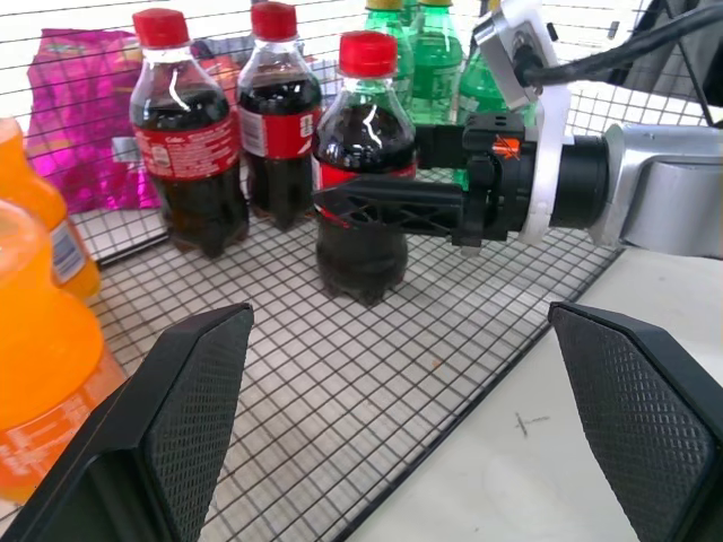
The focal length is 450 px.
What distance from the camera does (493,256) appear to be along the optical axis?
13.36 inches

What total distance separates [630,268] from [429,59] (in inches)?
8.98

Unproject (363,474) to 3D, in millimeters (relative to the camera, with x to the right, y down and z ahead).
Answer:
(2, 95, 208)

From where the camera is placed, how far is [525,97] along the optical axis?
0.691ft

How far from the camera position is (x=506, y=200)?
0.211 m

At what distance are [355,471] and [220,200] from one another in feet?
0.641

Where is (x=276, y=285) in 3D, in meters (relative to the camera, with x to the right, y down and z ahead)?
(-0.059, 0.008, 0.314)

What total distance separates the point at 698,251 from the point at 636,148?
55 millimetres

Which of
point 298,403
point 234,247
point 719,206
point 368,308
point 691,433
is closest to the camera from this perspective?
point 691,433

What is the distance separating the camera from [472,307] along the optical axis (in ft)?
0.970

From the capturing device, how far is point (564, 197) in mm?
211

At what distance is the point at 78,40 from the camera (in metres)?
0.394

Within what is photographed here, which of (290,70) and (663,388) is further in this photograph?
(290,70)

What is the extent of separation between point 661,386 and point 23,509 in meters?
0.088

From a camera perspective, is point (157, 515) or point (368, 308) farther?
point (368, 308)

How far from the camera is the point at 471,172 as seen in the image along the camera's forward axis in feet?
0.691

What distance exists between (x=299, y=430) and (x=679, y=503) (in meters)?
0.187

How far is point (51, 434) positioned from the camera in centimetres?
16.4

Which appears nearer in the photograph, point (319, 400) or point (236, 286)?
point (319, 400)

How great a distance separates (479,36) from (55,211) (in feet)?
0.796

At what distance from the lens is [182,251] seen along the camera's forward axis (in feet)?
1.080

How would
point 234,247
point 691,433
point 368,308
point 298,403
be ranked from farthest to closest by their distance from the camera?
point 234,247 → point 368,308 → point 298,403 → point 691,433

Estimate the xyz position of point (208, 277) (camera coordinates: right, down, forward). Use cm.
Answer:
(-10.9, 0.3, 32.0)
